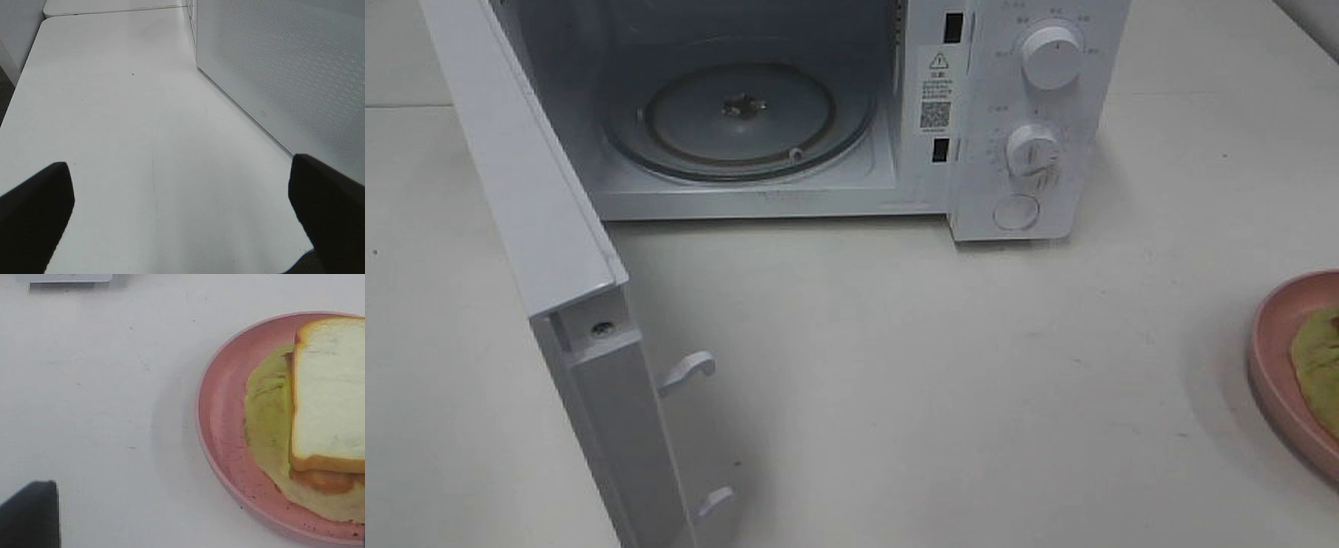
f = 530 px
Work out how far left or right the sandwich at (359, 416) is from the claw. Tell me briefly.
Close to 10.6 centimeters to the right.
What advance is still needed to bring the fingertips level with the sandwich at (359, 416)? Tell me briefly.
Looks like 23.6 centimeters.
